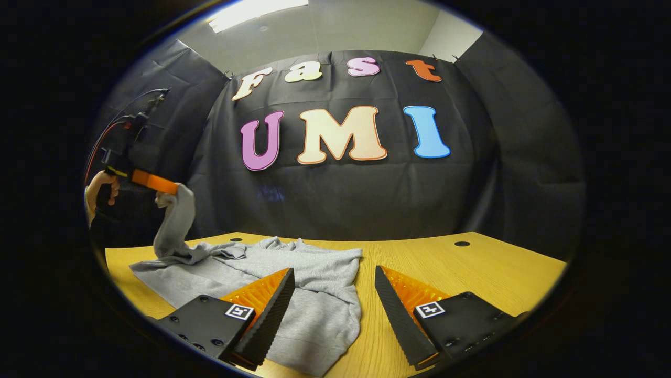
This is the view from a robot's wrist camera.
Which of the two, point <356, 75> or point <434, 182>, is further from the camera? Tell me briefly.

Of point <356, 75> and point <434, 182>, the one sitting further away is point <356, 75>.

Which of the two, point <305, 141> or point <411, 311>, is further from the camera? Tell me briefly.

Of point <305, 141> and point <411, 311>, the one sitting further away is point <305, 141>.

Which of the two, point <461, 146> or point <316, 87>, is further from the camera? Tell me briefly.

Of point <461, 146> and point <316, 87>, the one sitting further away is point <316, 87>.

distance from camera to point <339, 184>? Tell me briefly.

From where the picture was taken, point <339, 184> is about 25.7 inches away.

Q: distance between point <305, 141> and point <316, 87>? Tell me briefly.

Point <316, 87> lies at a distance from point <305, 141> of about 14.4 inches.

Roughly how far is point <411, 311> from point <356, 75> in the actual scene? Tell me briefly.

A string stretched from point <411, 311> to point <356, 75> would measure 39.8 inches.

